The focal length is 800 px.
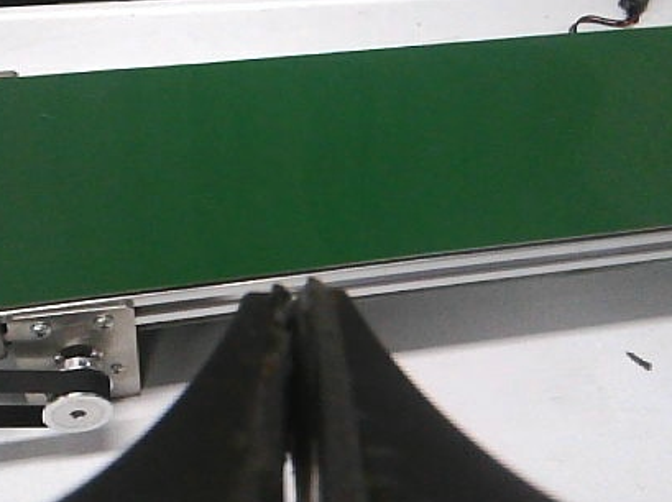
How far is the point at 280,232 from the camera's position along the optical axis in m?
0.354

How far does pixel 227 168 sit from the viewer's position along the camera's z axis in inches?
14.83

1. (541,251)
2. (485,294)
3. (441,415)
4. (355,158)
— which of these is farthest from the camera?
(485,294)

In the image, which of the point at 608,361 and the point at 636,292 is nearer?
the point at 608,361

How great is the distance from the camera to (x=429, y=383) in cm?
39.5

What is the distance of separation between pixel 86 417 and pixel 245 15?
1.127ft

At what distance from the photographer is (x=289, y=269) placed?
13.43 inches

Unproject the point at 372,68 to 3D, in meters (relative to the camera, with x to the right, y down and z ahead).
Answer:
(0.020, -0.100, 0.433)

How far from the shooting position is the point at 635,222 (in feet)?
1.230

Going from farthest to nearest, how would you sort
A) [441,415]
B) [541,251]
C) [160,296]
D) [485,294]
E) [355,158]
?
[485,294]
[355,158]
[541,251]
[160,296]
[441,415]

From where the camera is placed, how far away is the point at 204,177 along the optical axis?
14.59 inches

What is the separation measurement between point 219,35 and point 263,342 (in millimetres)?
491

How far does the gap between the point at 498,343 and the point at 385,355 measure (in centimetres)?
32.9

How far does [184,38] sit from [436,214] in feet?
0.896

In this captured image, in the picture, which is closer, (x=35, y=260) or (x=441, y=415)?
(x=441, y=415)

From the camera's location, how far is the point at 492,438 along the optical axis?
0.380m

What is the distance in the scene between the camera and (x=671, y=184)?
15.46 inches

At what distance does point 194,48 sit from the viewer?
546mm

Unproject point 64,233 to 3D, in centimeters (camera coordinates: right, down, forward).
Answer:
(-11.6, -0.7, 34.2)

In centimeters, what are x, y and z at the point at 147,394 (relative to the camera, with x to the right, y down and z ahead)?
(-8.7, 6.6, 37.7)

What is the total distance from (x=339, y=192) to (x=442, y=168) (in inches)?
2.13

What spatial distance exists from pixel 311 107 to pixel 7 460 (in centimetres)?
21.4

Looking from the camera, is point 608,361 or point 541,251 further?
point 608,361
